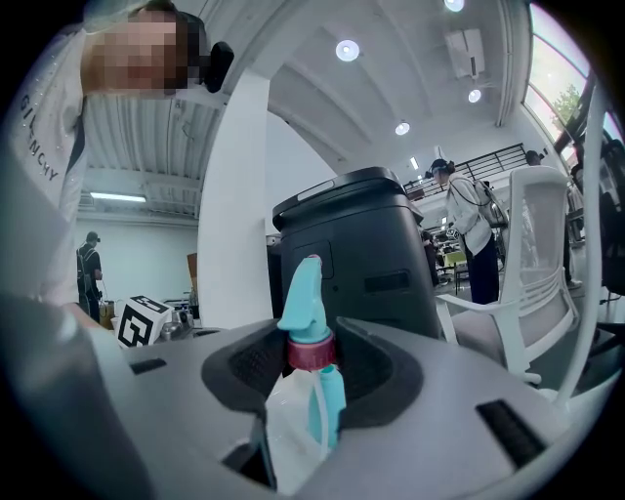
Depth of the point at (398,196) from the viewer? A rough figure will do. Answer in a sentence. I'd say 0.4 metres.
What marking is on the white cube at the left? It has bold black square-shaped marker patterns on its faces.
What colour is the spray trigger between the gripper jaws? The spray trigger is light blue-turquoise.
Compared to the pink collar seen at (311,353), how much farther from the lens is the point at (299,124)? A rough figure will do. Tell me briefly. 3.6 metres more distance.
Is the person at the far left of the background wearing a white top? No, it's dark.
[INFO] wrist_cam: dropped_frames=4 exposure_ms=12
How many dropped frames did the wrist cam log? The log shows 4 dropped frames.
